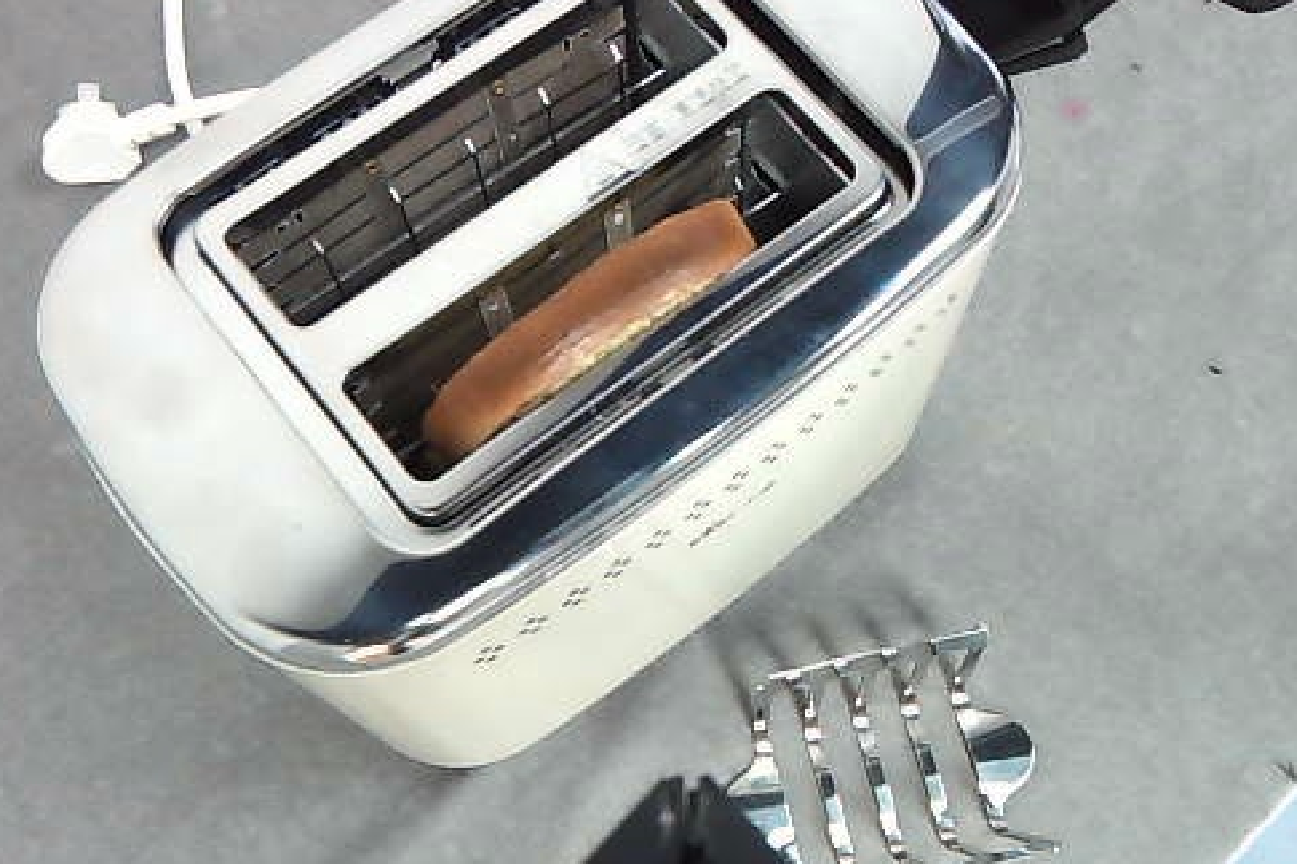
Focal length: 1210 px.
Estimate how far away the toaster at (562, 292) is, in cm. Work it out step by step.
Real span ≈ 24.5 cm
Edges: (174, 579), (944, 11)
Span in the image = √((944 - 174)² + (579 - 11)²) = 957 px
Depth = focal length · real span / span in the image = 1210 · 24.5 / 957 = 31.0 cm
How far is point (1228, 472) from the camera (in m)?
0.48
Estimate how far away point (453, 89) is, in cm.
32.6
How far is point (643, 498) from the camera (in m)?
0.29
